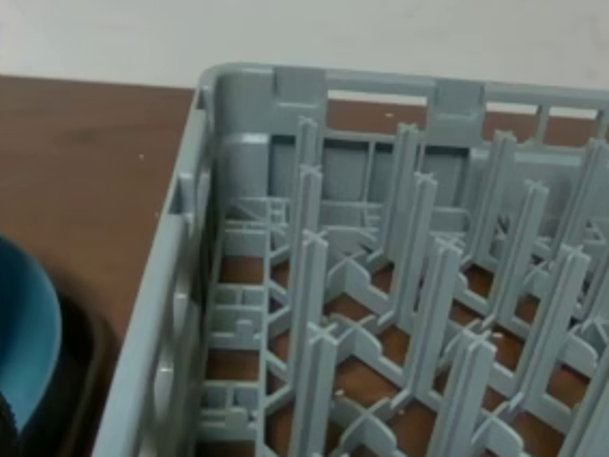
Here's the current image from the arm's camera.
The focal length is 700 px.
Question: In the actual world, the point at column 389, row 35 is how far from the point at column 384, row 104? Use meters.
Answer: ~0.178 meters

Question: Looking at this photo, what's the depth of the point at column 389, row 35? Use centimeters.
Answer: Close to 59.0 centimeters.

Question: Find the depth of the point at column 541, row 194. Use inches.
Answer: Estimated at 13.9 inches.

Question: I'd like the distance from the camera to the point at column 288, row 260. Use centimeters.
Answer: It's 40.1 centimeters away.

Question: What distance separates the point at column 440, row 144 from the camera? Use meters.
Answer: I'd say 0.412 meters.

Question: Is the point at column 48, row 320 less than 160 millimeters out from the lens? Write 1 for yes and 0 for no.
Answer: 0

